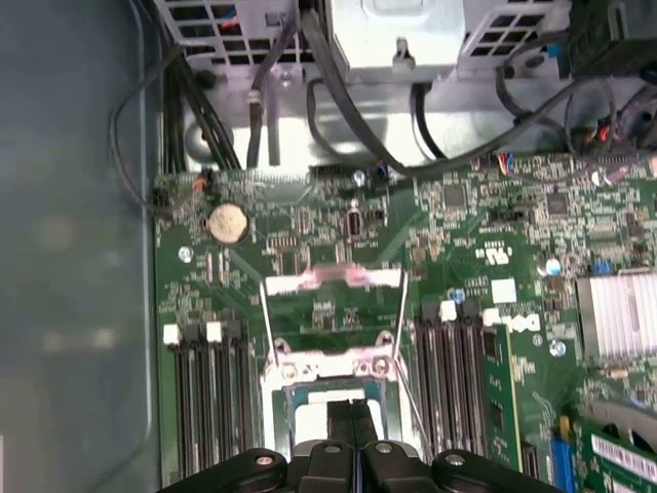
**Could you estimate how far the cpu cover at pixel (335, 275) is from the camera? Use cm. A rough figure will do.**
21 cm

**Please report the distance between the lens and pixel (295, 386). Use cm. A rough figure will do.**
21 cm

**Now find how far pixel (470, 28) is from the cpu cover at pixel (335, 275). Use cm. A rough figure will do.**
15 cm

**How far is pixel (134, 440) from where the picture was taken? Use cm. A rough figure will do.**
18 cm

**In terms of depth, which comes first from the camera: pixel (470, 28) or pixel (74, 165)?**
Pixel (74, 165)

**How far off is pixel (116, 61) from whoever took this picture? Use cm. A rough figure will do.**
19 cm

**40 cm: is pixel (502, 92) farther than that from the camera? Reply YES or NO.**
NO

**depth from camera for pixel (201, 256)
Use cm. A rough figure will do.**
22 cm

